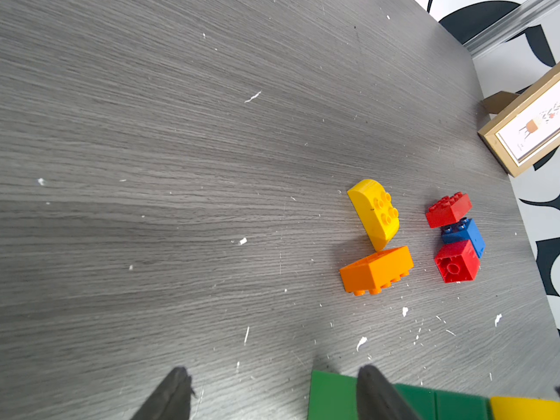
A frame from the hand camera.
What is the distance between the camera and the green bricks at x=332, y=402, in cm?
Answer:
It's roughly 18.2 centimetres from the lens.
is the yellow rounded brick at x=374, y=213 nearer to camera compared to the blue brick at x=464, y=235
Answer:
yes
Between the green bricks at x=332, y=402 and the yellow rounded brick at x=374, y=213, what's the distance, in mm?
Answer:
Around 153 millimetres.
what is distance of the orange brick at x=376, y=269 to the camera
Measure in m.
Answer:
The depth is 0.230 metres.
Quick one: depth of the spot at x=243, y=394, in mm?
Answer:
171 millimetres, roughly.
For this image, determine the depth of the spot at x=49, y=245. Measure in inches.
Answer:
About 5.3 inches.
